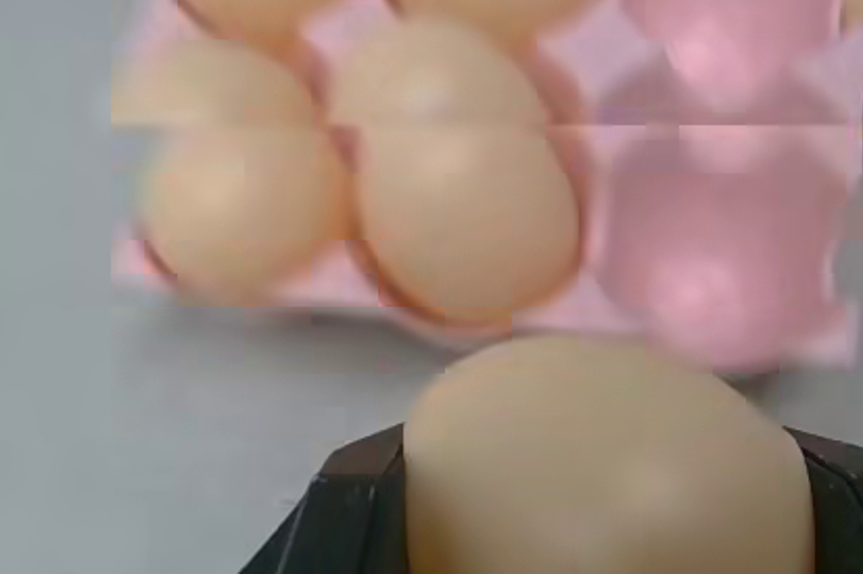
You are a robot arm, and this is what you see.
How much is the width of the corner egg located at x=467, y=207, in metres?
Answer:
0.038m.
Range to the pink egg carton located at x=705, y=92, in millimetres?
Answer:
173mm.
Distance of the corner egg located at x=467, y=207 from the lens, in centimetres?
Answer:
13.6cm.
